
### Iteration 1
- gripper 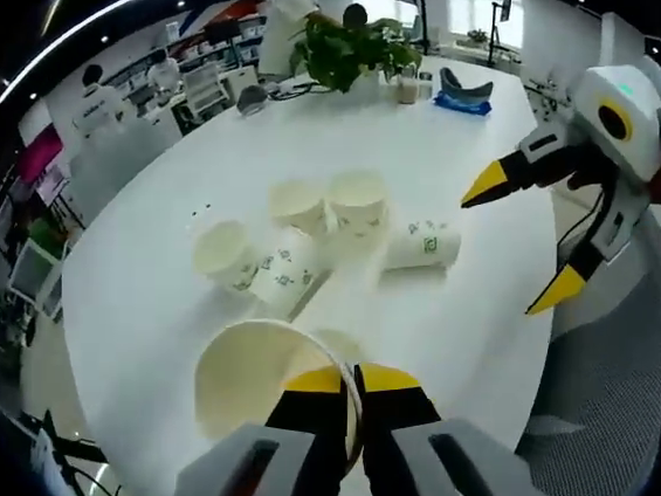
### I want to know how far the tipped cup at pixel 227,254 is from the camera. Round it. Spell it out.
ten inches

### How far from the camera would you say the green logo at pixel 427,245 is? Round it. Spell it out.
ten inches

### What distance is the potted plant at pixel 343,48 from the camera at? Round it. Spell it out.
nineteen inches

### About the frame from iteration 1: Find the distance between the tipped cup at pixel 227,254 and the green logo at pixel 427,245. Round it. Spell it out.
nine inches


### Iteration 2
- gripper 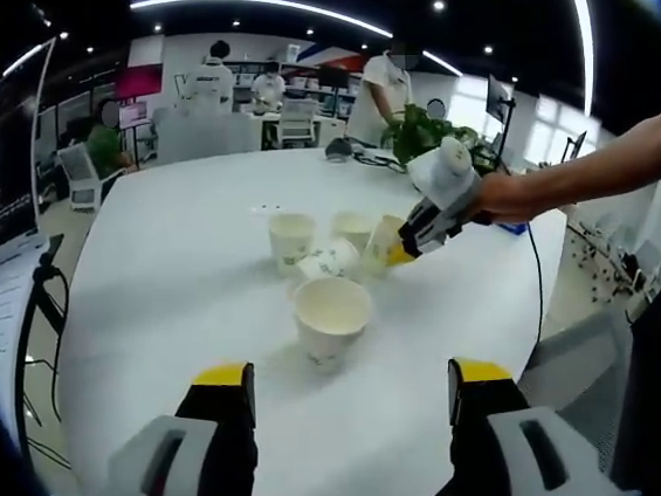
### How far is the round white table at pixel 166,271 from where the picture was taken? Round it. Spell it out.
fifteen inches


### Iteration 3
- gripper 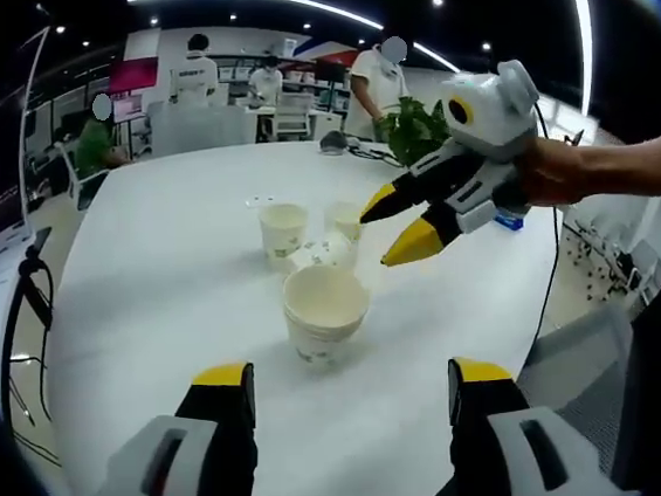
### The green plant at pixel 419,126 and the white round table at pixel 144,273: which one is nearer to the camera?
the white round table

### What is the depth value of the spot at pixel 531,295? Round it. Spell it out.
sixteen inches

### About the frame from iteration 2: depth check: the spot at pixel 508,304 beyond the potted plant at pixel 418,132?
no


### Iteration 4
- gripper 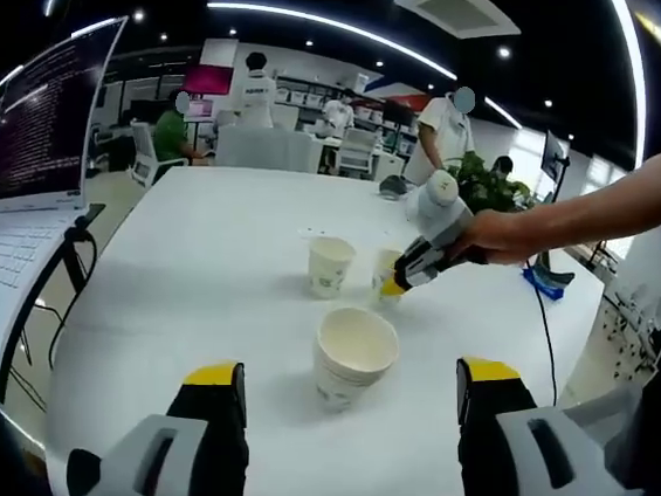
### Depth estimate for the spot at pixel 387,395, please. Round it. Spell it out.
ten inches

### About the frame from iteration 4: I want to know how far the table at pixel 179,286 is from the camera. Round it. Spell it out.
fourteen inches

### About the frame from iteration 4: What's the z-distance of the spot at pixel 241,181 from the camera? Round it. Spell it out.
thirty-four inches

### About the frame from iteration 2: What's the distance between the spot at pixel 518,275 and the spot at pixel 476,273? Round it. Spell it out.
six inches

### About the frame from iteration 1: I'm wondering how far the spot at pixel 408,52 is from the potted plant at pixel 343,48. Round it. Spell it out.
eight inches

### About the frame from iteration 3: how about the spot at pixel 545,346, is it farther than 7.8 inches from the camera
yes

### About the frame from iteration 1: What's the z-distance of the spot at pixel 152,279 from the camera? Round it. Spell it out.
fourteen inches

